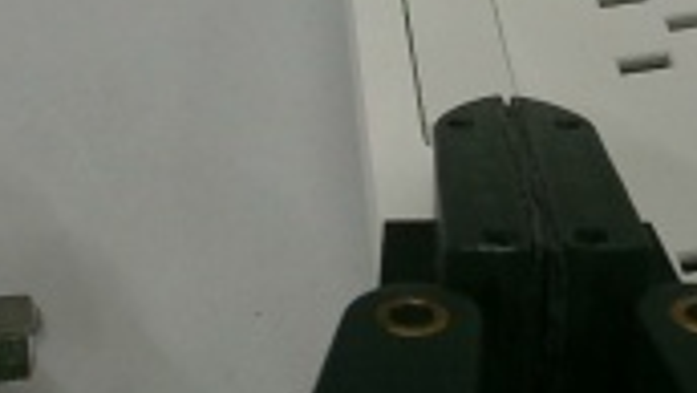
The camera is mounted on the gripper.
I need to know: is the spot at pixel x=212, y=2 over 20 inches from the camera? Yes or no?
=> No
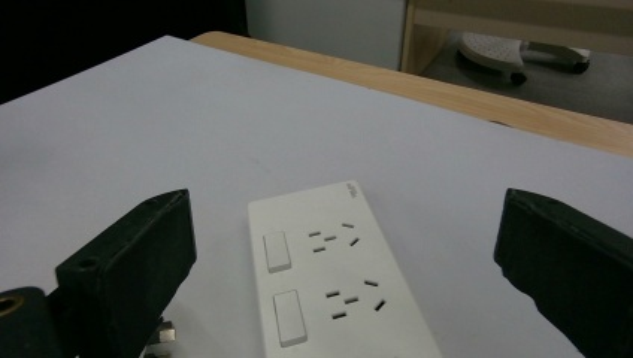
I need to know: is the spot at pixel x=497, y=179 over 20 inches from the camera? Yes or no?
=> No
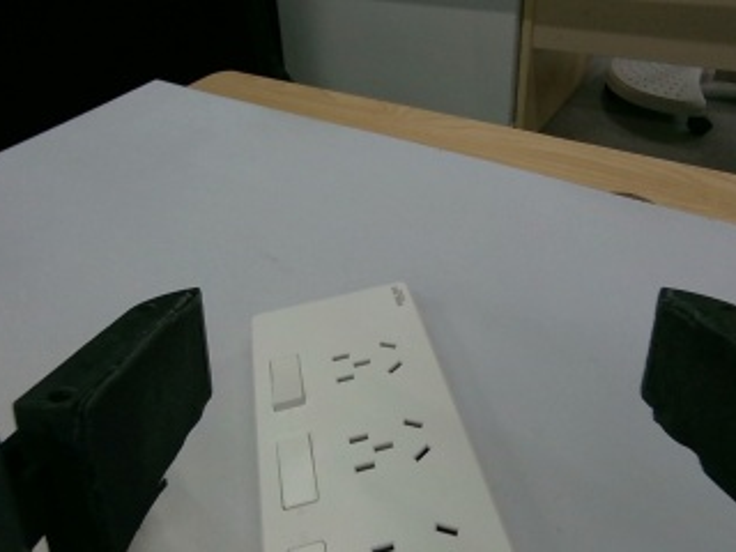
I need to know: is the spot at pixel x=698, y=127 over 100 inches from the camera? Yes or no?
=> No
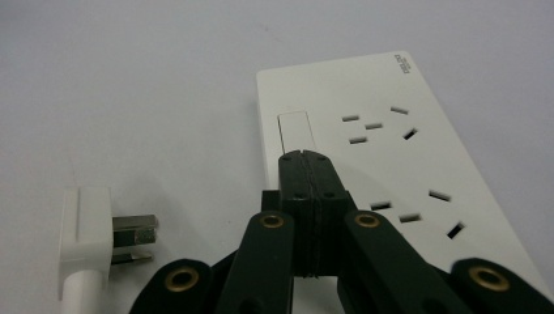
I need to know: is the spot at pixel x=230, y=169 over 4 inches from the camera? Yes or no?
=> Yes
